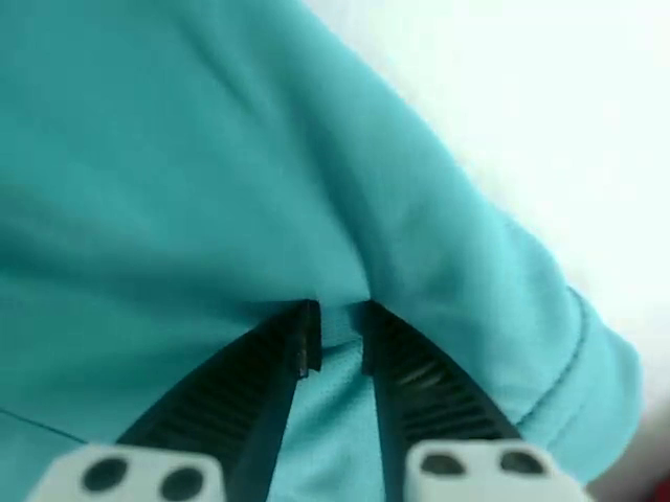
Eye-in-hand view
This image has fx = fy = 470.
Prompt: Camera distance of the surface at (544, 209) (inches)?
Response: Roughly 4.6 inches.

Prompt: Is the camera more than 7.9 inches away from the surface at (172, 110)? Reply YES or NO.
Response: NO

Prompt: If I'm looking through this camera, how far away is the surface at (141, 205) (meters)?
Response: About 0.114 meters.

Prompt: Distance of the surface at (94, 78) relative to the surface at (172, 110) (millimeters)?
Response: I'd say 17 millimeters.

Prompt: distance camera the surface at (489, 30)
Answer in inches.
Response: The camera is 4.1 inches from the surface at (489, 30).

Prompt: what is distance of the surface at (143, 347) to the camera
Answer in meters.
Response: I'd say 0.125 meters.

